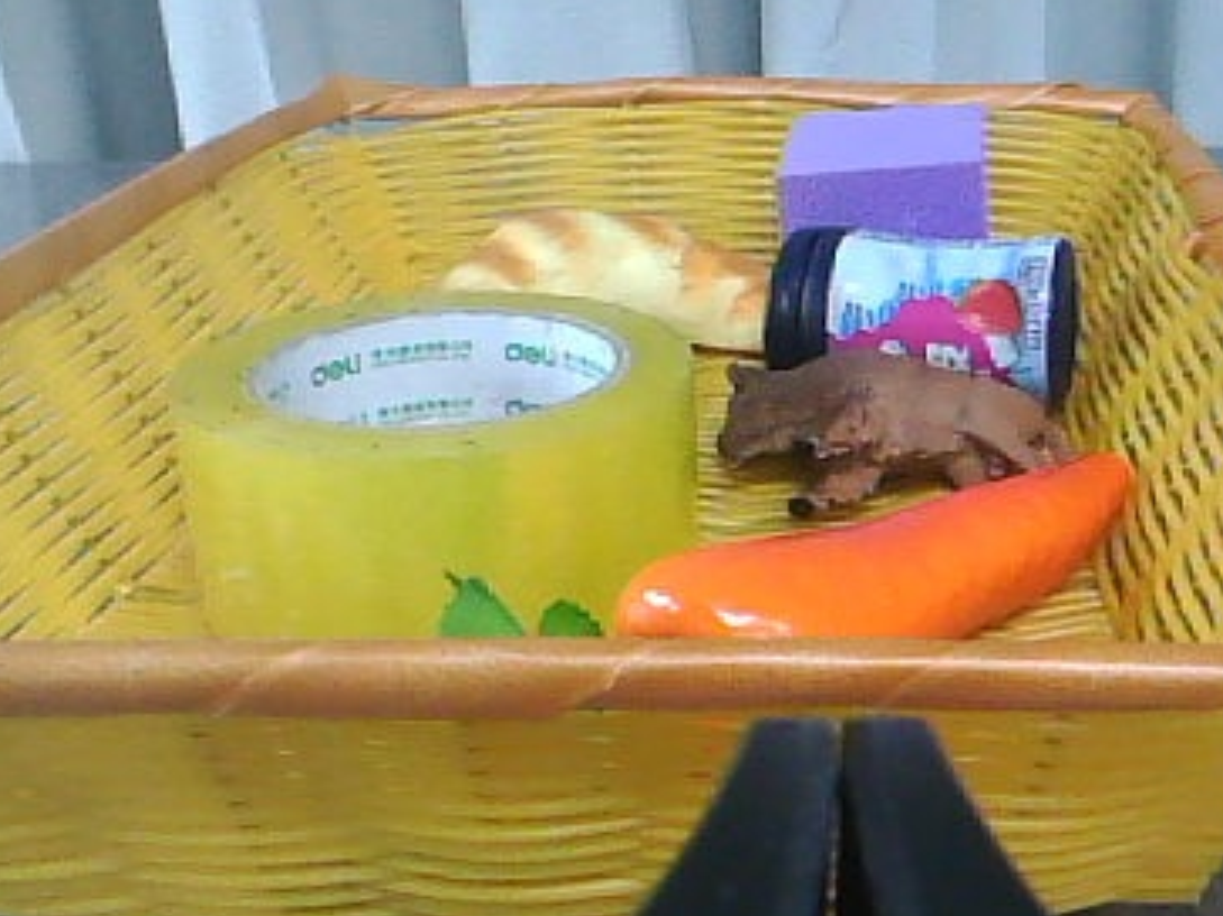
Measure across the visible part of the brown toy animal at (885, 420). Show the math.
True size ≈ 7.7 cm
Endpoints: (722, 450), (1031, 395)
Apparent size = √((1031 − 722)² + (450 − 395)²) = 314 px
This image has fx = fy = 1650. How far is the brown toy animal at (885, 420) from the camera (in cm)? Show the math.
Distance = focal length × true size / apparent size = 1650 × 7.7 / 314 = 40.5 cm
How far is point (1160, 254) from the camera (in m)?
0.443
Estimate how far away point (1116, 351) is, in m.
0.436
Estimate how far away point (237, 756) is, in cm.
21.8
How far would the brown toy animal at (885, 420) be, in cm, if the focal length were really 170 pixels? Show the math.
Distance = focal length × true size / apparent size = 170 × 7.7 / 314 = 4.2 cm
